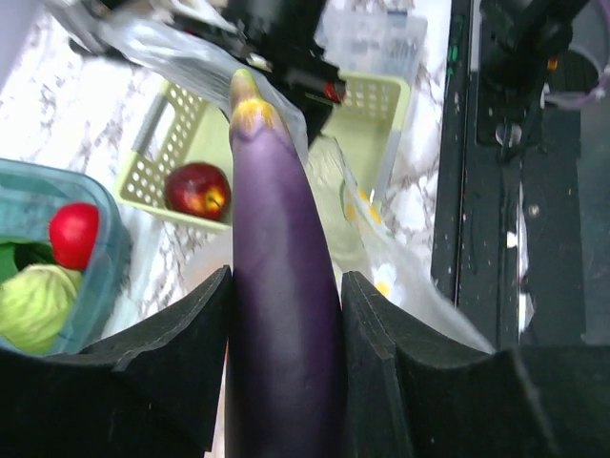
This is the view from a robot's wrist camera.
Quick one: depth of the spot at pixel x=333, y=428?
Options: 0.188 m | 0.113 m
0.113 m
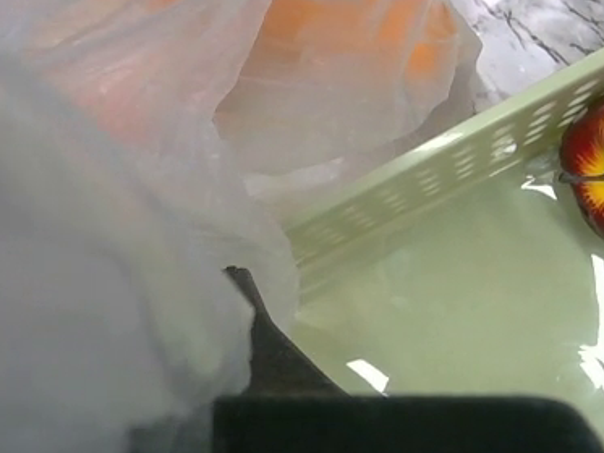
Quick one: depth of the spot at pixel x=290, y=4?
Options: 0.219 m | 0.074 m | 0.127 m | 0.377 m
0.219 m
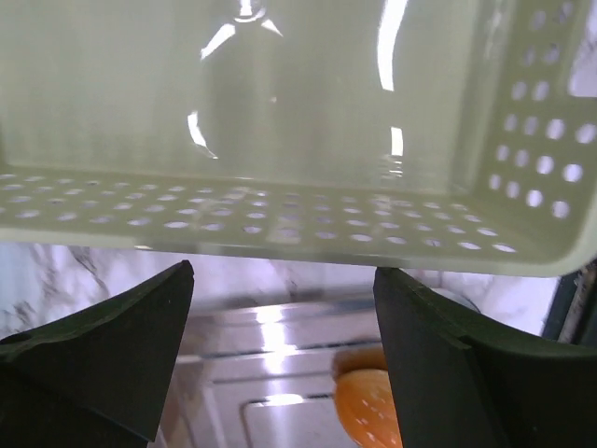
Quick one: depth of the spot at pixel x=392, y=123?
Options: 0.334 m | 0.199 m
0.199 m
